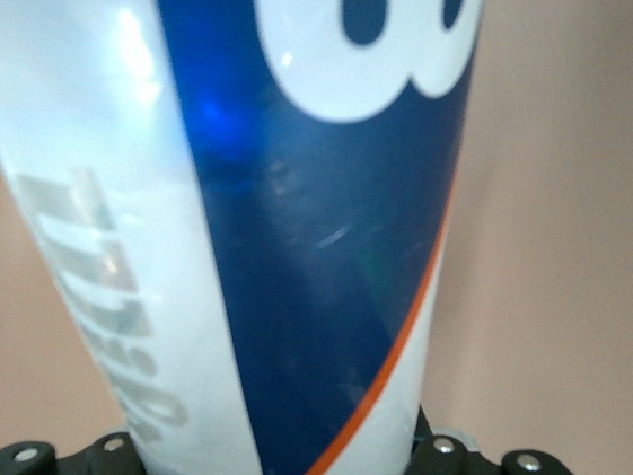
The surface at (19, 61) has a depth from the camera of 6 centimetres.
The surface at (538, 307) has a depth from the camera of 28 centimetres.
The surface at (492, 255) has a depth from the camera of 28 centimetres.
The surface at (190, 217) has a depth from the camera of 6 centimetres.
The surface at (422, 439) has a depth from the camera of 11 centimetres.
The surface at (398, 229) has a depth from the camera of 7 centimetres.
